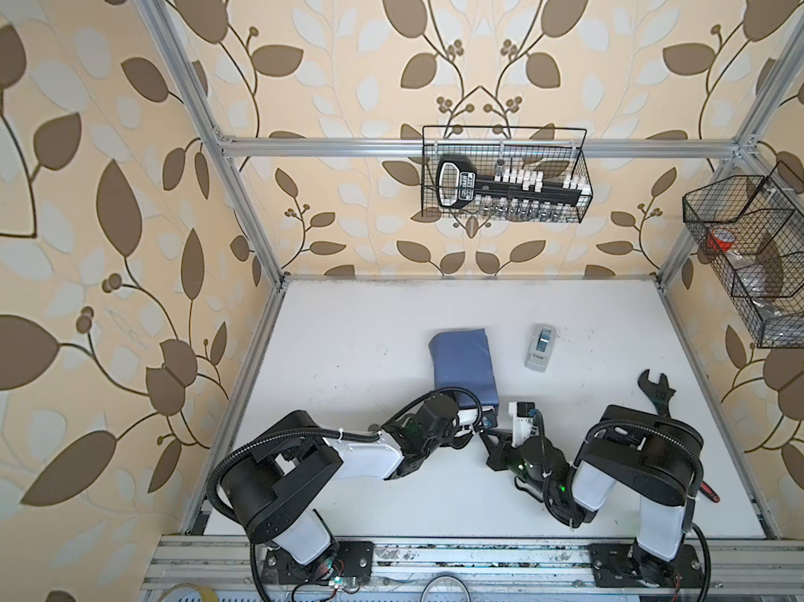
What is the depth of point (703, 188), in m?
0.844
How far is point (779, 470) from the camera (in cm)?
83.1
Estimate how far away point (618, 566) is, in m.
0.744
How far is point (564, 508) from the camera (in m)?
0.703
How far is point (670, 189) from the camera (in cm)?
102.7
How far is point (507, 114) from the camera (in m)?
0.889
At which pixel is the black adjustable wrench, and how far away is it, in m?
(659, 394), 0.967 m
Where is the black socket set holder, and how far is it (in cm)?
(459, 186), 85.8 cm
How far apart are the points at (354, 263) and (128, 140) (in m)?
0.614
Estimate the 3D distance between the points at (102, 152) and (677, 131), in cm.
111.6
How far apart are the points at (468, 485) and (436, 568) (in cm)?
16.1
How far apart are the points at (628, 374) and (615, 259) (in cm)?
37.4
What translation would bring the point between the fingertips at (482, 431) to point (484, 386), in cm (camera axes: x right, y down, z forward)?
0.7, -9.7, 3.0
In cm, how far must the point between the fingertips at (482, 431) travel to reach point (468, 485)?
11.8
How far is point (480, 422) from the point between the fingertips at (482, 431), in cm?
14.5
